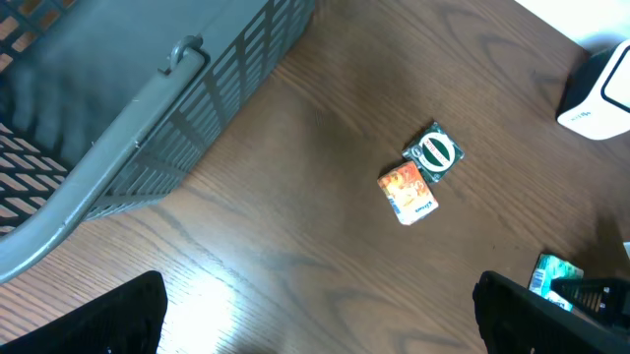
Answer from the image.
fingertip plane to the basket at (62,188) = 6.7 cm.
